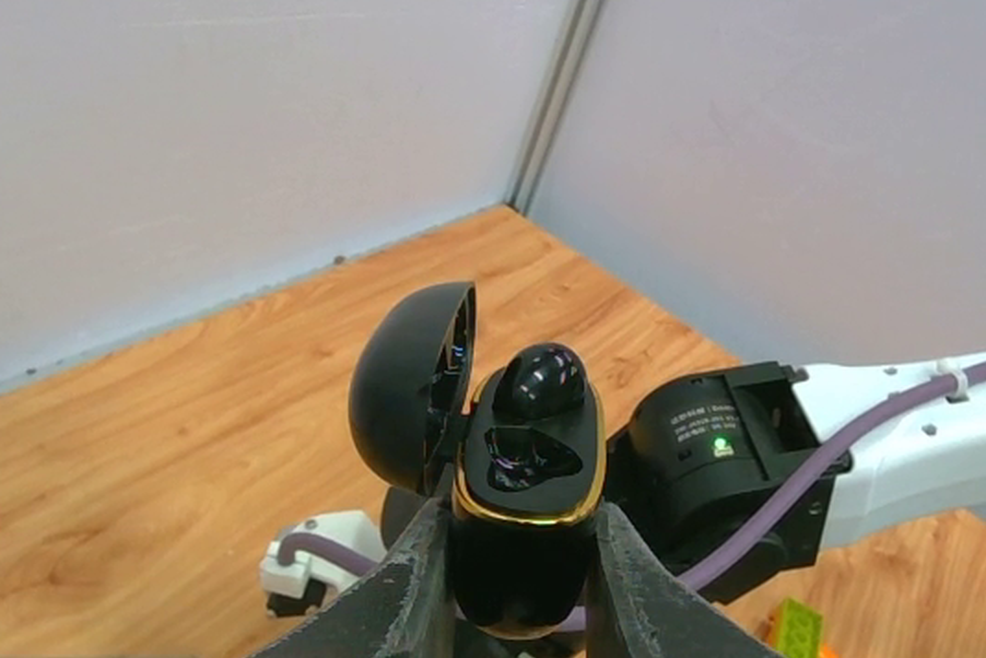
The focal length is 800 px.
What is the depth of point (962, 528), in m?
0.819
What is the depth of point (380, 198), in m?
0.826
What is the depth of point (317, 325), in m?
0.721
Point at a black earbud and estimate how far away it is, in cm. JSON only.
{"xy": [542, 386], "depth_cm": 11.7}
